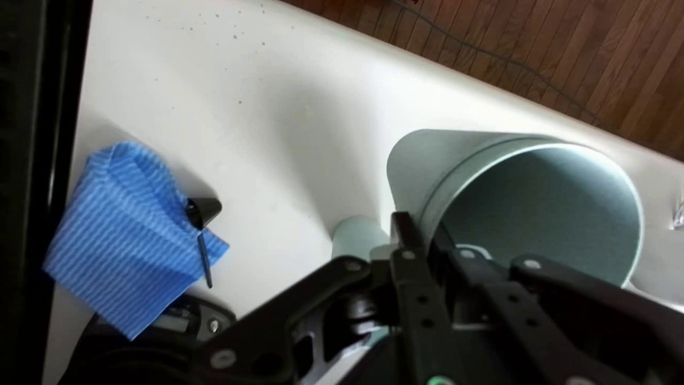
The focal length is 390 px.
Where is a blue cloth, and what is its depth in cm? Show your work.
Pixel: (124, 260)
Edges: (81, 298), (174, 180)
Span in the image = sqrt((174 - 81)**2 + (298 - 180)**2) = 150 px
True span ~ 15.8 cm
Distance = focal length * true span / span in the image = 390 * 15.8 / 150 = 41.1 cm
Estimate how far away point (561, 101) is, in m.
1.44
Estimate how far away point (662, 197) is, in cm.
46.9
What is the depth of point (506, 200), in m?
0.23
